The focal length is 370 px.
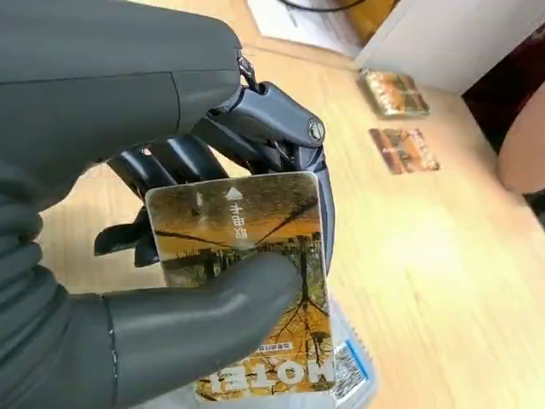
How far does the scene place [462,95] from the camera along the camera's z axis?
1.751 feet

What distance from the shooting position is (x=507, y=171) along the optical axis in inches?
15.86

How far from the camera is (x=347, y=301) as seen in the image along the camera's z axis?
211 millimetres

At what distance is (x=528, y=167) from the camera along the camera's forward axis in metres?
0.382

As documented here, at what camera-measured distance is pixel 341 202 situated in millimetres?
257

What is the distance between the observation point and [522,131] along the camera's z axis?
0.378 m

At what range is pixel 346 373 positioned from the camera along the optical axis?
0.542 feet
